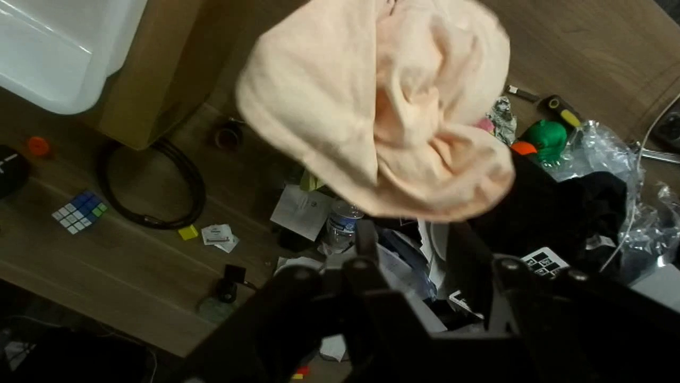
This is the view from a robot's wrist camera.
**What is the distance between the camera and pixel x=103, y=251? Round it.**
35 inches

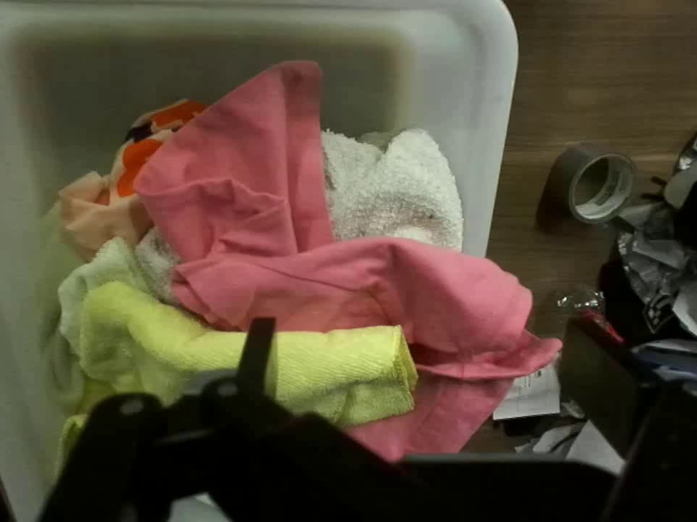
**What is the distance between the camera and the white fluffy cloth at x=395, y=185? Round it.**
11 inches

